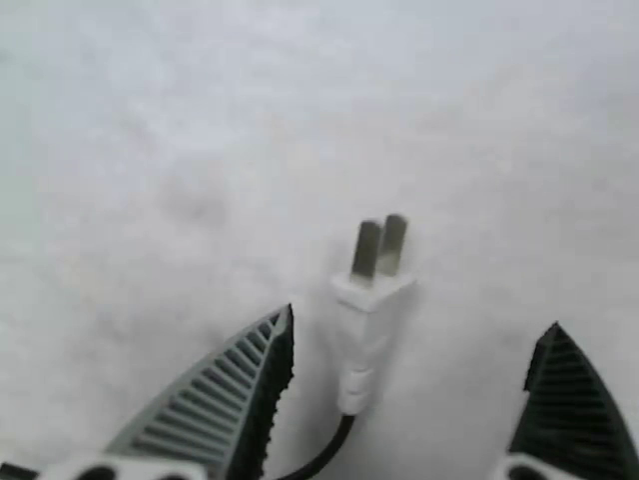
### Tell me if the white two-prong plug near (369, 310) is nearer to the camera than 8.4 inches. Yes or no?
yes

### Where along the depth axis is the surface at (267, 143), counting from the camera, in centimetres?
14 centimetres

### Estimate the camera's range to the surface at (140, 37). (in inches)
5 inches

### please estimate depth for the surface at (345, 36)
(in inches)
5 inches

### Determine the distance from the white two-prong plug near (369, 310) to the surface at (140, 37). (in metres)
0.10 metres

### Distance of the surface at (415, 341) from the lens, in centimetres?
14 centimetres

